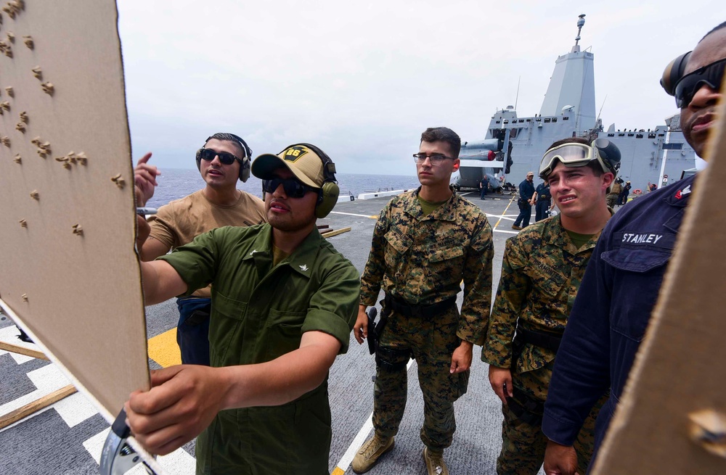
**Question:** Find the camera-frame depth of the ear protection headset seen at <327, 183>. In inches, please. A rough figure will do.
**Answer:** Around 43 in.

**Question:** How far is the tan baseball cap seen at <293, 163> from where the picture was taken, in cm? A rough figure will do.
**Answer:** That's 103 cm.

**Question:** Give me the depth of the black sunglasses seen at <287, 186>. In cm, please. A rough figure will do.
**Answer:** Estimated at 102 cm.

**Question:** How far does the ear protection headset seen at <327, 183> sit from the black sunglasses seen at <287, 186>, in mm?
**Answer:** Somewhere around 126 mm.

